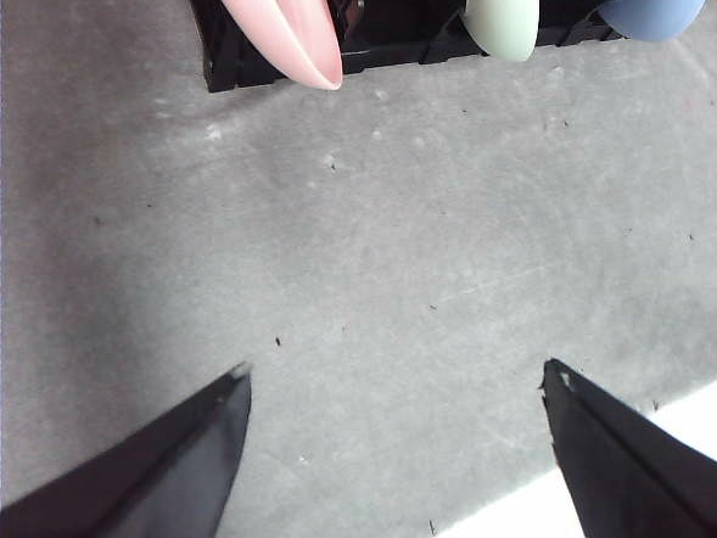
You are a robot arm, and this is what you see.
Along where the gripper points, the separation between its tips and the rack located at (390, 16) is 0.331 m.
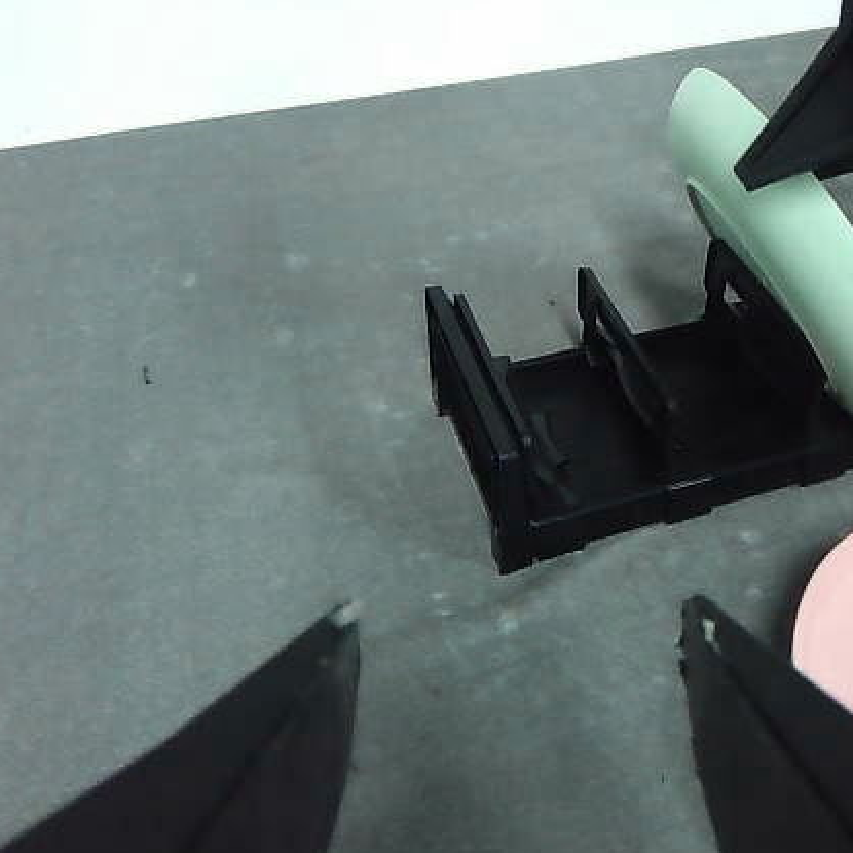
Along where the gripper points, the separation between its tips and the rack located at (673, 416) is 0.278 m.
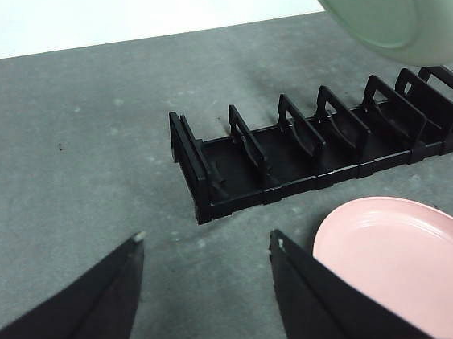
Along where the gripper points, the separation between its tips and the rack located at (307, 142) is 0.337 m.
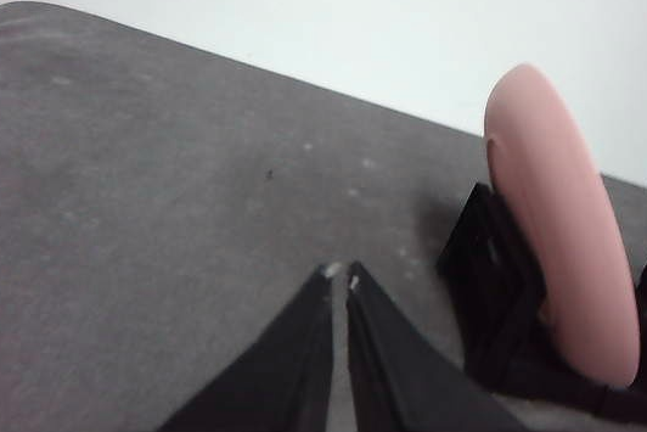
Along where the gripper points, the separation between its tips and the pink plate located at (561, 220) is 0.135 m.
